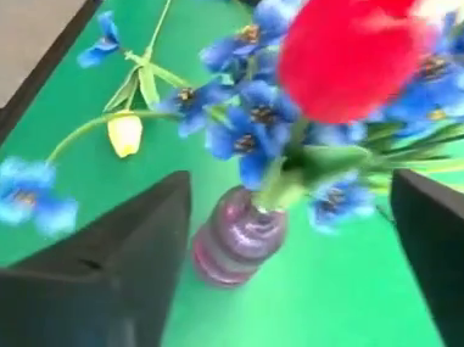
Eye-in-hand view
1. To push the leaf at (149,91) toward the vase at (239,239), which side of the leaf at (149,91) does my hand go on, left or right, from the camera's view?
left
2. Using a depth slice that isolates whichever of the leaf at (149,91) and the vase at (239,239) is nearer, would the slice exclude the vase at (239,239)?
no
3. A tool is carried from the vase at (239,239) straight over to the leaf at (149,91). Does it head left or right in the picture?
left
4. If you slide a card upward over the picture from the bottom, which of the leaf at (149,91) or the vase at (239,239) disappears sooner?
the vase
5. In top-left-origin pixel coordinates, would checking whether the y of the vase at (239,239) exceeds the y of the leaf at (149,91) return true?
yes
